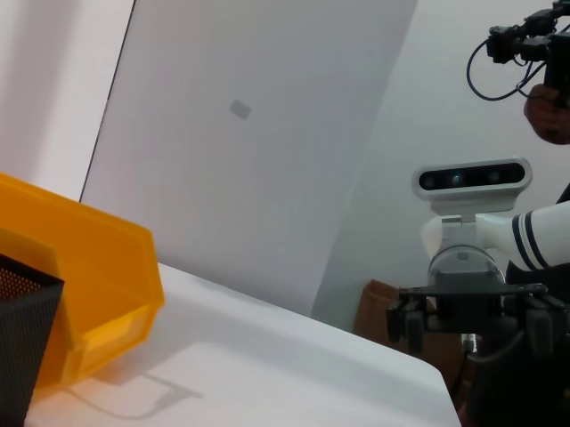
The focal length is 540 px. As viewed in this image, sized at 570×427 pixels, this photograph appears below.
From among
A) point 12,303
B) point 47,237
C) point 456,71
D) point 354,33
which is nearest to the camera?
point 12,303

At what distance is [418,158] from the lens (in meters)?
2.456

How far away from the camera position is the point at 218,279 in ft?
2.756

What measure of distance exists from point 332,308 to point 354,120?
74.86 inches

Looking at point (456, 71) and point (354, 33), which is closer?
point (354, 33)

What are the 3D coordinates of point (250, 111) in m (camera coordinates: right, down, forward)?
(-0.042, -0.155, 0.804)

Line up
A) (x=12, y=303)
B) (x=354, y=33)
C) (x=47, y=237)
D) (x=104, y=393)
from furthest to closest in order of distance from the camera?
(x=354, y=33) → (x=47, y=237) → (x=104, y=393) → (x=12, y=303)

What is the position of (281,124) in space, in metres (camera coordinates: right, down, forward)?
(0.004, -0.136, 0.804)

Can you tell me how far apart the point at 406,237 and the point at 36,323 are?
7.570 ft

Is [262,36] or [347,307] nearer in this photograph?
[262,36]

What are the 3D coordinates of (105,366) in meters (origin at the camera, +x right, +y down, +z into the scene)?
(-0.152, 0.132, 0.479)

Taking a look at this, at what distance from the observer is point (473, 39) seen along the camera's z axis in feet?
7.743

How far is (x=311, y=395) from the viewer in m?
0.550

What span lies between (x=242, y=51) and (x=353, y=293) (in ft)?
6.340

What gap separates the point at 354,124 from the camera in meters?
0.797

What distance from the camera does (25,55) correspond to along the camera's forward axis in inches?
23.77

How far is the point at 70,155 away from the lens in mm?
770

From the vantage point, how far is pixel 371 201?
250.0 centimetres

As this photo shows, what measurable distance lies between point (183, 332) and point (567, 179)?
2.332 metres

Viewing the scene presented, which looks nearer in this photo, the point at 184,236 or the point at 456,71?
the point at 184,236

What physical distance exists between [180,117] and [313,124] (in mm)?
199

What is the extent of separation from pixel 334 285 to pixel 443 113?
0.927 m

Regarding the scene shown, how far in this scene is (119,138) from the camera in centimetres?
82.3
